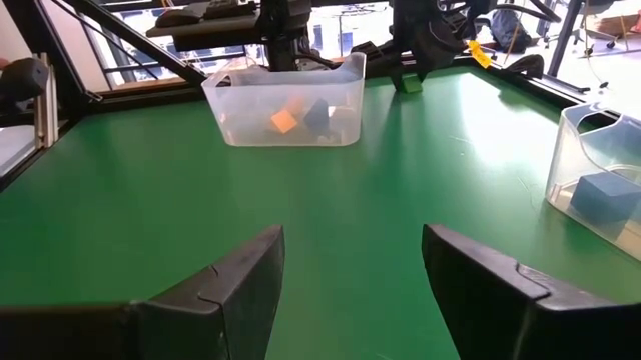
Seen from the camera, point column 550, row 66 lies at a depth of 2828 mm.
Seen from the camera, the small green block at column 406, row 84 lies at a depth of 545 mm.
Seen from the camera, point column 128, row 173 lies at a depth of 392 mm.
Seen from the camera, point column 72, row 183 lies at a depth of 381 mm.
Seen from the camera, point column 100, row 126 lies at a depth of 520 mm.
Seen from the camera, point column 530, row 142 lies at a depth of 393 mm.
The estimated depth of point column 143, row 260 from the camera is 273 mm.
